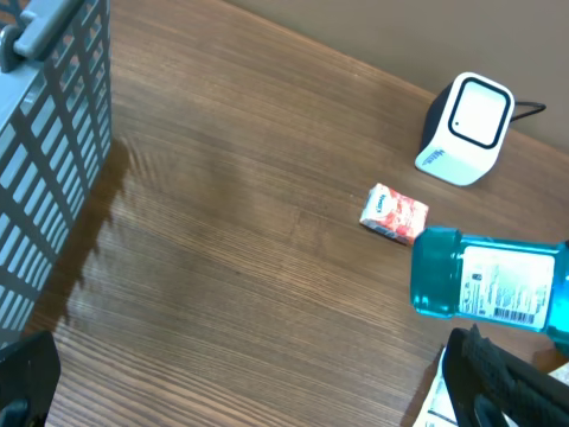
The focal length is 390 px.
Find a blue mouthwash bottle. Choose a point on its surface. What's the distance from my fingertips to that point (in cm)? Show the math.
Where the fingertips would meet: pixel (249, 350), depth ≈ 9.5 cm
Blue mouthwash bottle: pixel (549, 290), depth ≈ 26.8 cm
Ahead = object depth - fingertip depth = 26.8 - 9.5 = 17.3 cm
Right of the fingertips ≈ 21.0 cm
Down from the fingertips ≈ 2.0 cm
Distance = √(ahead² + right² + down²) = √(17.3² + 21.0² + 2.0²) = 27.3 cm
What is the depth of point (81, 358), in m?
0.377
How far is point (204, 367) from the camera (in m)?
0.396
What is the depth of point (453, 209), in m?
0.529
